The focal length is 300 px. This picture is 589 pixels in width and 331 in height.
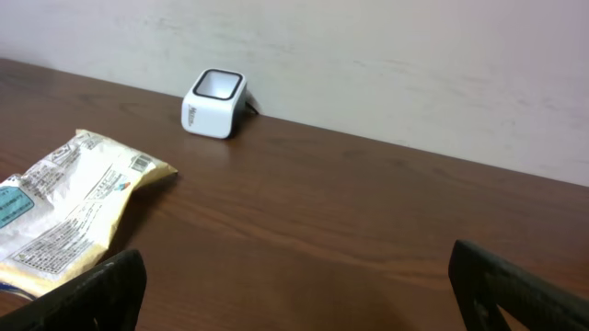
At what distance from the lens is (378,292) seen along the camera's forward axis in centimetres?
29.5

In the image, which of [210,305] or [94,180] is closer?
[210,305]

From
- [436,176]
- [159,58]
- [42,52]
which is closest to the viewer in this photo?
[436,176]

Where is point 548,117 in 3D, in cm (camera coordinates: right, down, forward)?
(45.8, -8.4, 52.8)

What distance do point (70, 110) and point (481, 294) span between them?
25.51 inches

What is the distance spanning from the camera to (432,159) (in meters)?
0.576

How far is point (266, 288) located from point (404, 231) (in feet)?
0.653

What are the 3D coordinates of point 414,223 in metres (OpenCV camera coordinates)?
(0.164, 0.080, 0.397)

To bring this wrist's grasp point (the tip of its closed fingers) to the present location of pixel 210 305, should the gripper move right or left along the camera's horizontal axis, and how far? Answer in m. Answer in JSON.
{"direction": "left", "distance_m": 0.071}

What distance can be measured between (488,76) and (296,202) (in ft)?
1.349

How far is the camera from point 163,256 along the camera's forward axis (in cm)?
29.5

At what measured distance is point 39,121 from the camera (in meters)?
0.483

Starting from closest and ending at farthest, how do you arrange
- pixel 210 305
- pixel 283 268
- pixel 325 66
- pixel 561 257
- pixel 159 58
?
pixel 210 305 → pixel 283 268 → pixel 561 257 → pixel 325 66 → pixel 159 58

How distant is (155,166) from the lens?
35.1cm

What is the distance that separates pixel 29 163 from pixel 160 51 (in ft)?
1.107

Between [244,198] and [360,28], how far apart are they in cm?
36.3

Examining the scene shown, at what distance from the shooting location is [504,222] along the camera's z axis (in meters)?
0.430

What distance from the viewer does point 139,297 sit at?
89mm

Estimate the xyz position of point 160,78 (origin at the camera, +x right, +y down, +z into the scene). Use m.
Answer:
(-0.286, -0.187, 0.649)

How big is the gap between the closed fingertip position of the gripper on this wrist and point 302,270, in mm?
224

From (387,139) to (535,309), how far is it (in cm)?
57.0

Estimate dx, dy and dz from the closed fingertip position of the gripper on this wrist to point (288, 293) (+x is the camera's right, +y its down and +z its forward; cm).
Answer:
(-0.3, 8.7, 18.6)

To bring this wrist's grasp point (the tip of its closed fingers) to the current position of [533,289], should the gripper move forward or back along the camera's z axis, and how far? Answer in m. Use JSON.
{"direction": "back", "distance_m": 0.031}

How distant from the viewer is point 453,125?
0.568 m

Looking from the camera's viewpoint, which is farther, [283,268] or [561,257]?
[561,257]

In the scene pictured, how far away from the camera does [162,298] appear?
0.845 ft
